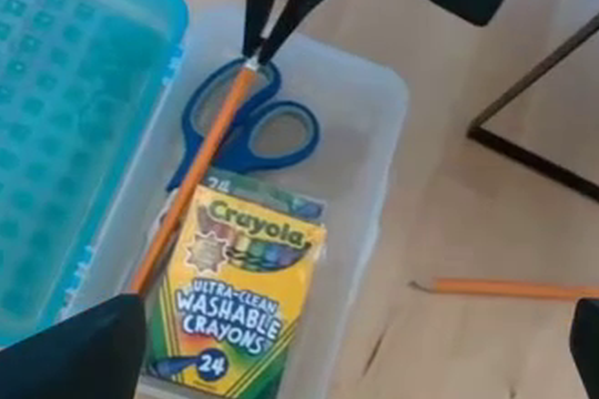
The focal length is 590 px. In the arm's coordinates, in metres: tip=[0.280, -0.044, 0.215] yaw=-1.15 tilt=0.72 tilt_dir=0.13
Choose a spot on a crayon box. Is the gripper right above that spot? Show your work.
Crayon box: pixel (230, 297)
Spot straight below the gripper: (228, 398)
Gap right in the image ≈ -0.002 m
Gap up in the image ≈ 0.048 m
Image right, in the arm's axes = (cos(yaw), sin(yaw)) = (cos(-1.15), sin(-1.15)) = (0.408, -0.913)
Image up, in the arm's axes = (-sin(yaw), cos(yaw)) = (0.913, 0.408)
Move = gap right × image right + gap up × image up = -0.002 × (0.408, -0.913) + 0.048 × (0.913, 0.408) = (0.043, 0.021) m
Goal = tip + move = (0.280, -0.044) + (0.043, 0.021) = (0.323, -0.023) m
Length of the move = √(0.043² + 0.021²) = 0.048 m
Lined up (within 0.02 m)? 0.048 ≥ 0.02, so no
